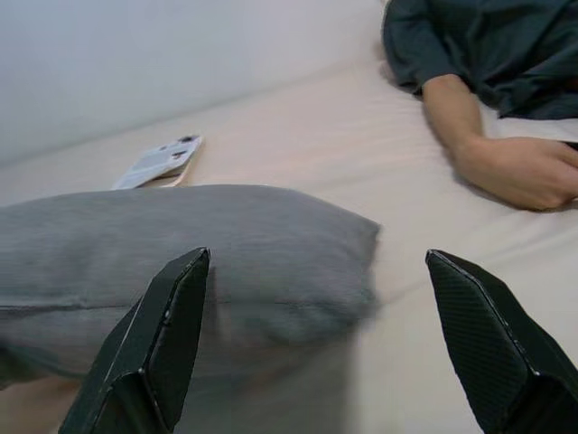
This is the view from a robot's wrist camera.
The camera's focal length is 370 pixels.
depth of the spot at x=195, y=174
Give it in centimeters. 66 cm
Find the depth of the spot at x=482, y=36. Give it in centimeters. 59 cm
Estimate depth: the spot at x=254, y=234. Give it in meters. 0.14 m
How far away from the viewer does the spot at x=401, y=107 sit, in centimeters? 67 cm
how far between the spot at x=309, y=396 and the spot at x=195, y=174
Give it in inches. 18 in
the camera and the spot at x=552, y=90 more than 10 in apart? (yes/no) Yes
